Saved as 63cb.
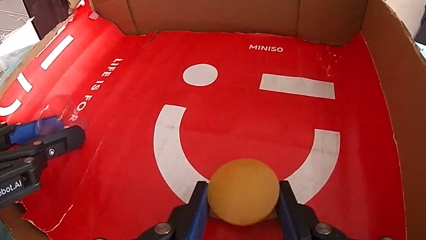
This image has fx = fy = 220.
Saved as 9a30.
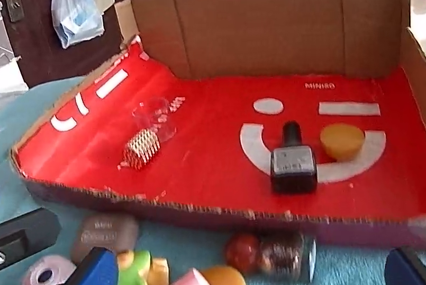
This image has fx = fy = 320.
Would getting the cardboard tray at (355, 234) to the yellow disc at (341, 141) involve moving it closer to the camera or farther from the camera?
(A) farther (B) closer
A
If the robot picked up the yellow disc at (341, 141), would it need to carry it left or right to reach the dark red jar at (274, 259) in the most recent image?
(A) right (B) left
B
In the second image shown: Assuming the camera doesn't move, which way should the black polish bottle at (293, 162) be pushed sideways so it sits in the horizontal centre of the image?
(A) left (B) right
A
